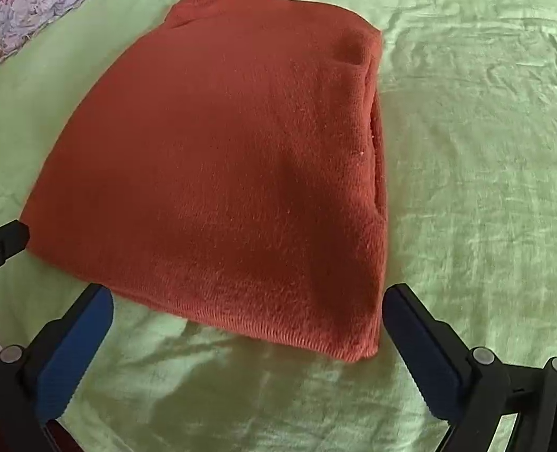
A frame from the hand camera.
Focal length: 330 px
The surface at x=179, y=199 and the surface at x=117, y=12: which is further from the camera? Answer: surface at x=117, y=12
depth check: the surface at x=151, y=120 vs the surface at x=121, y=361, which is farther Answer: surface at x=151, y=120
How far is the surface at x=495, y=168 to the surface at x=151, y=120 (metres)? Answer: 0.223
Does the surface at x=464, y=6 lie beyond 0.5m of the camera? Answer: no
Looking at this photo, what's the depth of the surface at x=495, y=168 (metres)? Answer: 0.162
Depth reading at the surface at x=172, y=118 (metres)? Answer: 0.196
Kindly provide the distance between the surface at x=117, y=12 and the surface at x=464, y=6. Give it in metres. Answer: 0.483
